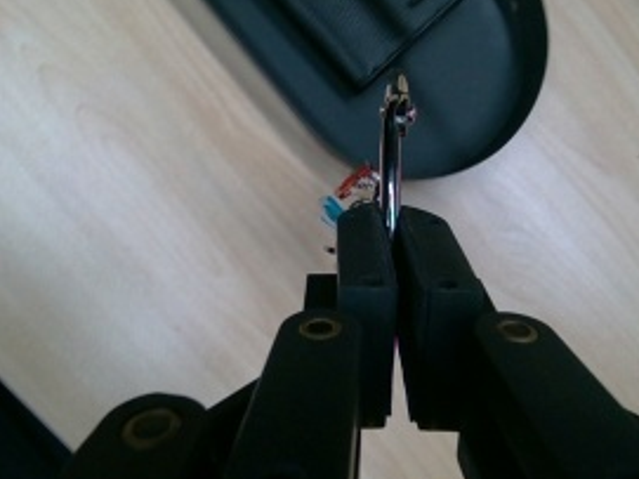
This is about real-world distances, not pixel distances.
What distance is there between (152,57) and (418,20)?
0.155 m

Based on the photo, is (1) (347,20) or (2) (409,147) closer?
(1) (347,20)

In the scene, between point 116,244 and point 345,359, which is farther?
point 116,244

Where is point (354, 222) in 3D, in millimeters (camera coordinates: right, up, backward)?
(8, 3, -107)

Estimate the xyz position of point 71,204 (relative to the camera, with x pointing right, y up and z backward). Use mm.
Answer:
(-143, 21, -303)

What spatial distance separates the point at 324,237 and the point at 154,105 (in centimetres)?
12.6

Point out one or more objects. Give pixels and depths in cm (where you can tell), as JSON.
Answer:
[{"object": "thin ring", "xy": [390, 145]}, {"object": "tags", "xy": [347, 194]}, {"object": "tray", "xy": [489, 100], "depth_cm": 31.0}]

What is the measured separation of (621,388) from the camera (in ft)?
1.095

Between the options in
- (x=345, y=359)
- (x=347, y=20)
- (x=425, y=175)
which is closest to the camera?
(x=345, y=359)

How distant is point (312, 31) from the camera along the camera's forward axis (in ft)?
0.949

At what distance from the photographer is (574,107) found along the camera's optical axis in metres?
0.317

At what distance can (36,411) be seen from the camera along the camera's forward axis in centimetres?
31.0

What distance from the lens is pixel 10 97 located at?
29.7cm

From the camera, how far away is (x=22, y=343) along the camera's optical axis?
307 mm

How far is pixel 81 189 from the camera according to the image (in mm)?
303

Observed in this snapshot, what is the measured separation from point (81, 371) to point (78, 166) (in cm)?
12.1

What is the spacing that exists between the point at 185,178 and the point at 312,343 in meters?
0.252

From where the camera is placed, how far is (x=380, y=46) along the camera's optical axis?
0.289 meters
